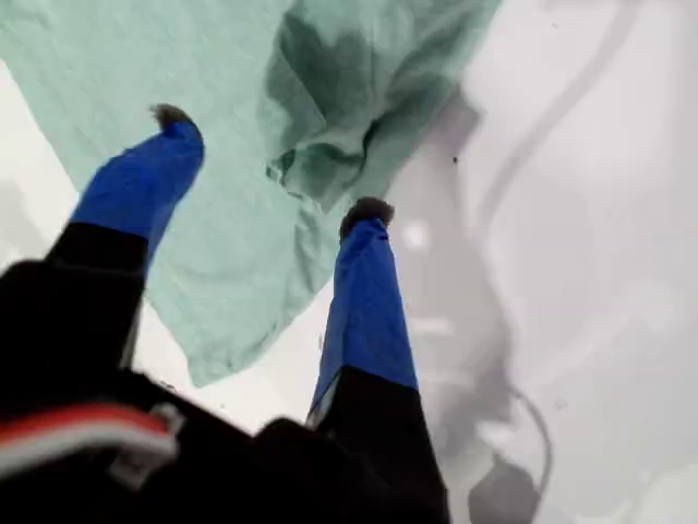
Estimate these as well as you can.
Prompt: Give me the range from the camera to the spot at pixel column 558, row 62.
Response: 7.4 inches.

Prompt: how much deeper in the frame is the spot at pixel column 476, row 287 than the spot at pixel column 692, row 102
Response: 2.7 inches.

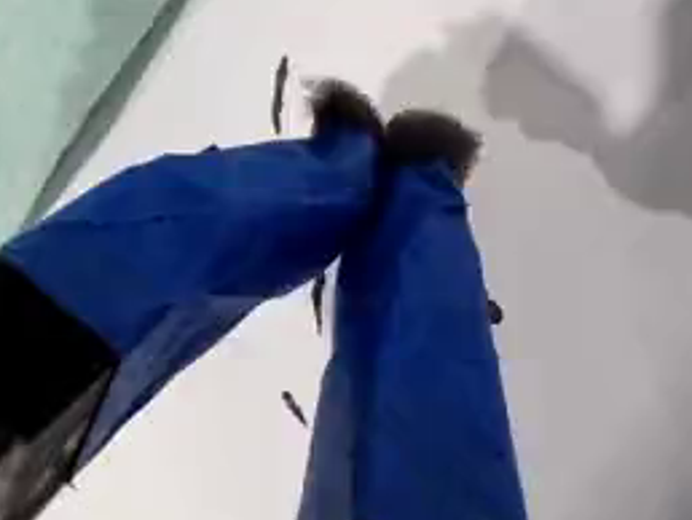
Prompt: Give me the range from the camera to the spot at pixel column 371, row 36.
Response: 7.7 inches.

